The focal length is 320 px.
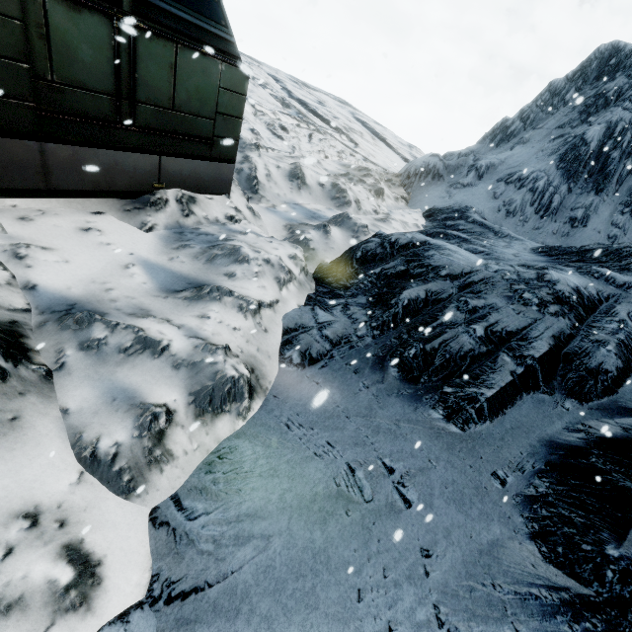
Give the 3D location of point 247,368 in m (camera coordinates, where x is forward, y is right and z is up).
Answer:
(3.97, -0.86, -0.66)

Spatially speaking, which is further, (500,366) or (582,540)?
(500,366)

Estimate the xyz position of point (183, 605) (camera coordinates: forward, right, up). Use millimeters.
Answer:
(2514, -1057, -2306)

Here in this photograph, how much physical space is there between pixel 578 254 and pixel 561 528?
10112 mm

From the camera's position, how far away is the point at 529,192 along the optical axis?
1589 cm

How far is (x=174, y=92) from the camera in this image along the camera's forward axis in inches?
219

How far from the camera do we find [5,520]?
7.70ft

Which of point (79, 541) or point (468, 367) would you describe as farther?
point (468, 367)

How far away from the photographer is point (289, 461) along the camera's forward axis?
3539 millimetres

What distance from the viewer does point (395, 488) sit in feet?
11.3

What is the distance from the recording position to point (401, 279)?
21.1 feet

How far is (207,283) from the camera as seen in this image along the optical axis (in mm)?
5000

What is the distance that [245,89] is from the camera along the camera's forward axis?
256 inches

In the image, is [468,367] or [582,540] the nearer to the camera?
[582,540]

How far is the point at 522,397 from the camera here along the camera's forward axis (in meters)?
4.47

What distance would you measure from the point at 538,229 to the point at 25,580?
19.4m

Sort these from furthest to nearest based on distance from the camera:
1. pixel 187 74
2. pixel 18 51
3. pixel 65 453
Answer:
pixel 187 74, pixel 18 51, pixel 65 453

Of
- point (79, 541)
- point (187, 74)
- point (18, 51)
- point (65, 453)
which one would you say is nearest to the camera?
point (79, 541)

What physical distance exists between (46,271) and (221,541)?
4053 mm

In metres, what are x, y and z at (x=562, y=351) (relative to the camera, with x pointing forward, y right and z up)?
(5.03, 3.92, -0.56)

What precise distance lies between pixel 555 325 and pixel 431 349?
7.83 feet

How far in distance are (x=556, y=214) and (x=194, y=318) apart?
1799cm

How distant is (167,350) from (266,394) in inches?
54.7
